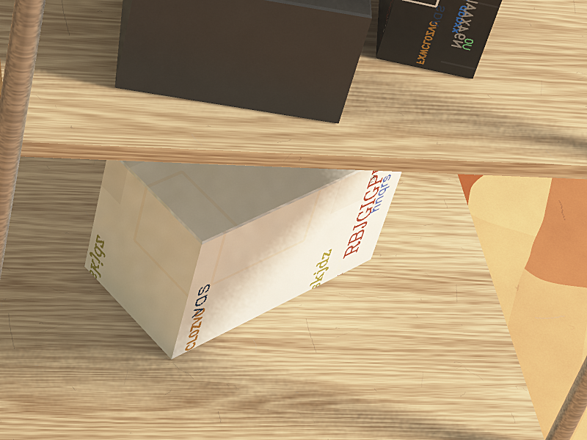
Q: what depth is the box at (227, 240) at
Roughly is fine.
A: approx. 83 centimetres
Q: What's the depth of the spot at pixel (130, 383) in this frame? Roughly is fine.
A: approx. 86 centimetres
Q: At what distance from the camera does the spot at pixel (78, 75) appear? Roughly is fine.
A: approx. 71 centimetres
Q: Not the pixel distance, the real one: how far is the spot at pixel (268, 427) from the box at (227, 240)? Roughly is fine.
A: approx. 9 centimetres
